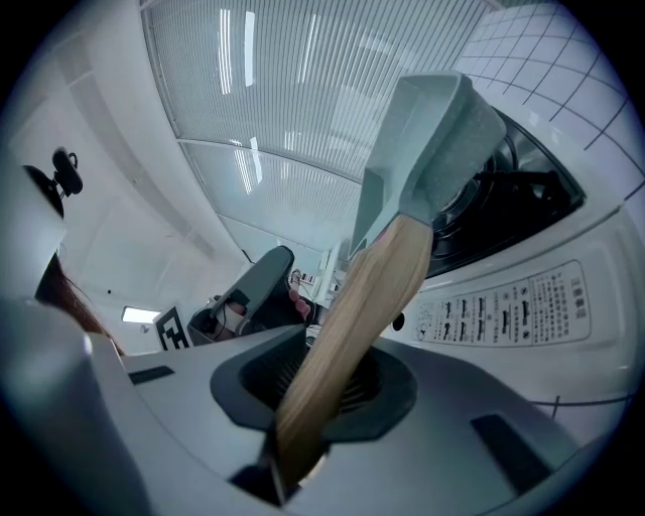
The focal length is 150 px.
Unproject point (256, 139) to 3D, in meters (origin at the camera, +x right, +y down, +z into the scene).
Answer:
(-0.390, -0.699, 0.756)

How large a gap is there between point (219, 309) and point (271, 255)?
0.08 metres

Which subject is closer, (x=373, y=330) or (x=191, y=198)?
(x=373, y=330)

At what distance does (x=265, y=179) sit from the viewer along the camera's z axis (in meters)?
1.05

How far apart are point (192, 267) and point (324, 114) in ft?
12.30

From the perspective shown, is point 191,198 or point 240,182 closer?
point 240,182

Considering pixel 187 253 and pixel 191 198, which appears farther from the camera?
pixel 187 253

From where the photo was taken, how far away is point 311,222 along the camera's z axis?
53.93 inches

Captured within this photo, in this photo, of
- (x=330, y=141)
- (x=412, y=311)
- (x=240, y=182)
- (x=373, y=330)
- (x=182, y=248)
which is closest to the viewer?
(x=373, y=330)

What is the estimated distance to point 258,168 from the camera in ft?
3.17

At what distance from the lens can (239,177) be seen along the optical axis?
1091 millimetres

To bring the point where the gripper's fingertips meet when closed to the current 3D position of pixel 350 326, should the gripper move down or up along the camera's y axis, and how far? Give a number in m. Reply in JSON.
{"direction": "up", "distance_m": 0.020}

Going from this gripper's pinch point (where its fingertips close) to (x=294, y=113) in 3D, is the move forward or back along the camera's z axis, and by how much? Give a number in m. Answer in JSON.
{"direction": "forward", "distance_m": 0.471}

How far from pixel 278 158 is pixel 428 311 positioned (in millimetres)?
1052

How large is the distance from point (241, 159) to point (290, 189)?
0.43 m

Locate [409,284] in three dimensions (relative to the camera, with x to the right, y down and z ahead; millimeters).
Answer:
(43, 15, 66)

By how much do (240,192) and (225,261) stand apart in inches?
112.92

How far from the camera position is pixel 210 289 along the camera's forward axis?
3.18 m

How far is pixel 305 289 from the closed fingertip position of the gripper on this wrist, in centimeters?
366.5

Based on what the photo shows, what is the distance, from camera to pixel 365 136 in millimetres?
601

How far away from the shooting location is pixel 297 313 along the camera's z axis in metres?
0.19

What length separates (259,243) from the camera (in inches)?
88.09

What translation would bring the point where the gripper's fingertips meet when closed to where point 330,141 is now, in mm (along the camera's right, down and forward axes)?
(55, -635, 572)

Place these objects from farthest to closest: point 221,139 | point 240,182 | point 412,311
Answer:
point 240,182, point 221,139, point 412,311

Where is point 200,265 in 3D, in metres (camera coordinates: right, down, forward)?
(-2.840, 0.262, 3.035)

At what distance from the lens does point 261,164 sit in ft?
3.04

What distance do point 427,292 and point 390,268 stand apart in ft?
0.34
